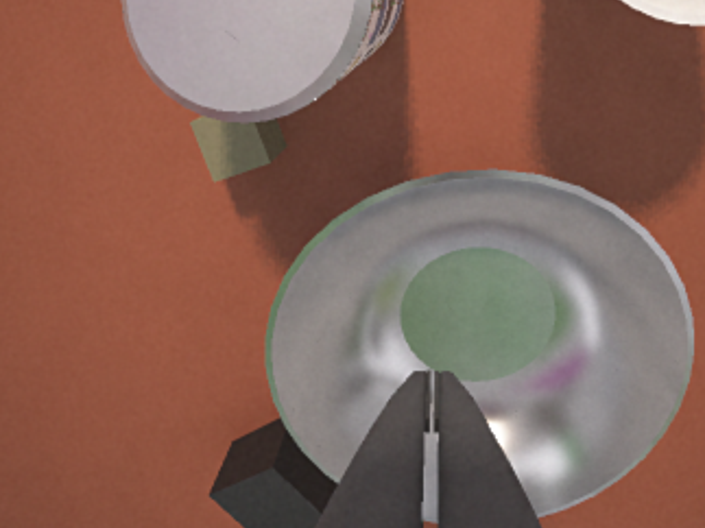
Prompt: is the cube @ (236, 145) behind the spot at (324, 361) depth-wise
Response: no

Prompt: How far off is the bowl @ (490, 313) from whoever took this picture? Tell me briefly.
Response: Its depth is about 30.1 centimetres.

Prompt: Judge whether the spot at (232, 70) lies more than 40 centimetres away from the camera.
Response: no

Prompt: Depth to the spot at (356, 210), please. Tell me briefly.
Response: Looks like 23.1 centimetres.

Prompt: how far between the cube @ (236, 145) and the spot at (73, 260)
Tell me briefly.
Response: I get 14.0 centimetres.

Prompt: What's the camera's distance to the spot at (73, 260)? Tell me briefly.
Response: Around 33.2 centimetres.

Prompt: Tell which is farther away: the spot at (400, 352) or the spot at (249, 164). Tell me briefly.
Response: The spot at (400, 352) lies farther out.

